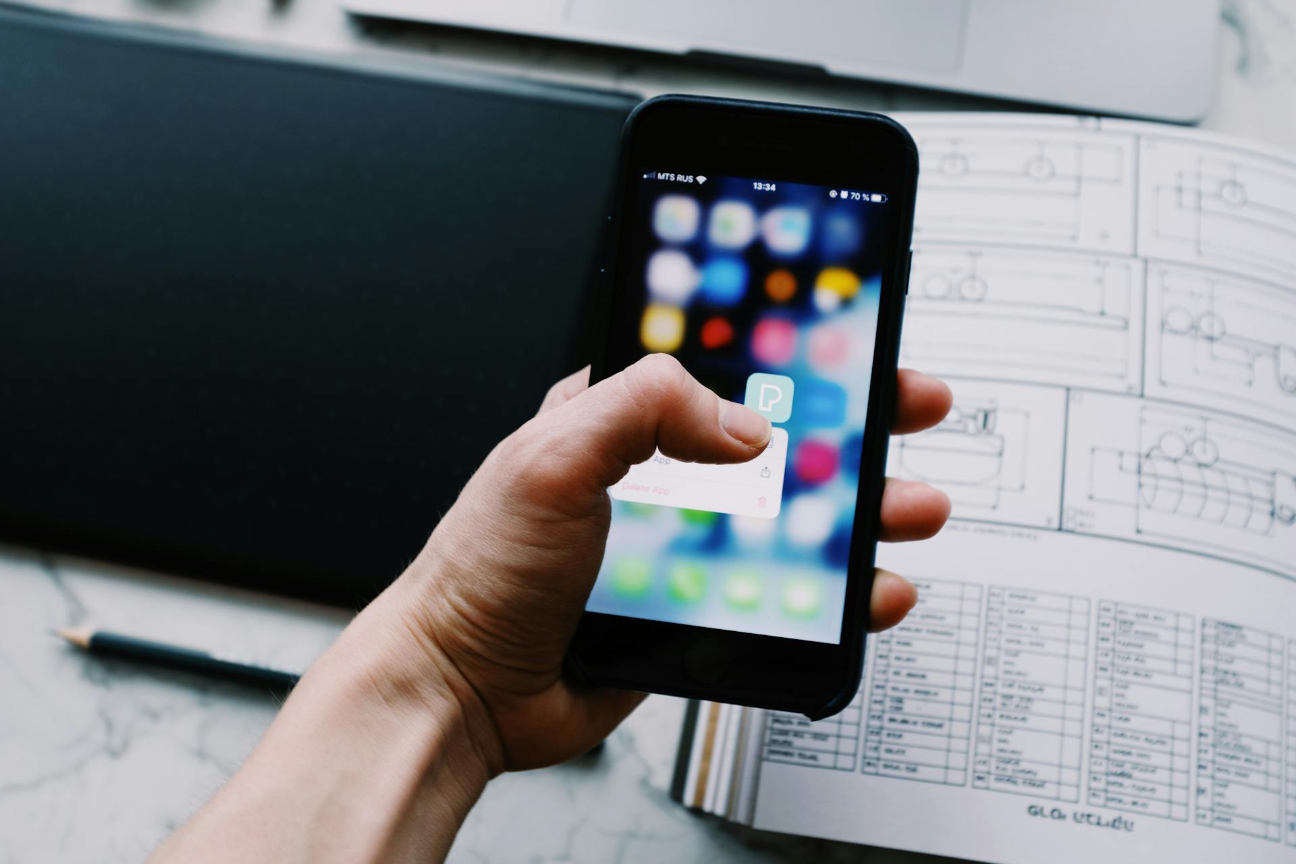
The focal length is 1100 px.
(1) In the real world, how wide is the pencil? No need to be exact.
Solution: 6 mm
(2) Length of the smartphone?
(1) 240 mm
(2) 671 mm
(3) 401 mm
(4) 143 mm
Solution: 4
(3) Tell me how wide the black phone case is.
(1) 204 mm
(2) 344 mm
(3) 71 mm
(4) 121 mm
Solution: 3
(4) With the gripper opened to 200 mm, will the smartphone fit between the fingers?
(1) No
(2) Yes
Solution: 2
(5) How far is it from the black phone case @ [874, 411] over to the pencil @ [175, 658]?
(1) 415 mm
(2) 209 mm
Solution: 2
